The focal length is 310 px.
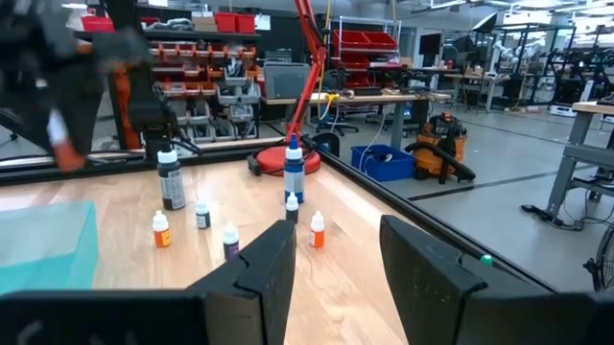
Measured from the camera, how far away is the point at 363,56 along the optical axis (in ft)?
11.768

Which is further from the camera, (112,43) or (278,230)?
(112,43)

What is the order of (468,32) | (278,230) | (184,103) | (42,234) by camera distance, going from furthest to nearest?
(468,32) > (184,103) > (42,234) > (278,230)

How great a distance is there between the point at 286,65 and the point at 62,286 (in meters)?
2.202

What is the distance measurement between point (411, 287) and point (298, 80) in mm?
2431

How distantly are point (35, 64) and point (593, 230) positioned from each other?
3021mm

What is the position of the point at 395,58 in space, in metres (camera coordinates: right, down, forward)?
(1.042, -1.369, 3.696)

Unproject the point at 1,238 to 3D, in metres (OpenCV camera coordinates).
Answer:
(-0.354, 0.075, 0.356)

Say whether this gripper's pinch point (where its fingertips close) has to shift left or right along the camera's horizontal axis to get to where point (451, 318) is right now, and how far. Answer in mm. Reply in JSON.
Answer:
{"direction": "right", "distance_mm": 18}

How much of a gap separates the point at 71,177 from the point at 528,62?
19.814 feet

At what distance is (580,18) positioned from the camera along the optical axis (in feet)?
15.207

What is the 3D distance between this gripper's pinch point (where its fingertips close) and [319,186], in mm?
500

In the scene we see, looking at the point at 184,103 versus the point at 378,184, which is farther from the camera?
the point at 184,103

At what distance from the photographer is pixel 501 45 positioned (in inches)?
189.86

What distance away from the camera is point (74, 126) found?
27.0cm

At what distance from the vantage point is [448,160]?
2.853m

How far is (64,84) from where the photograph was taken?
258 mm

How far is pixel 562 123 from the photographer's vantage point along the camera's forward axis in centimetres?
514.8

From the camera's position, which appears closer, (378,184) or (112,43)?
(112,43)

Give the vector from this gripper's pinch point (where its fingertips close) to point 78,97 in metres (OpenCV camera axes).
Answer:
(-0.210, -0.085, 0.157)

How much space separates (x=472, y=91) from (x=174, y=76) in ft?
16.063

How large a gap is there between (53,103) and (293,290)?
28.4cm

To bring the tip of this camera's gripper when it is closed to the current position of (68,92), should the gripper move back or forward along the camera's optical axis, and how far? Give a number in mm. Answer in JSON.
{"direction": "forward", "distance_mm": 151}

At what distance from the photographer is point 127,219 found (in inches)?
18.71

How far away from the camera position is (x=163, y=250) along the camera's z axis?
40.2cm

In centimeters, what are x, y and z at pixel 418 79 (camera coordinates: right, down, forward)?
(127.7, -109.5, 358.6)

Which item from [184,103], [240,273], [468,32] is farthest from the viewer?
[468,32]
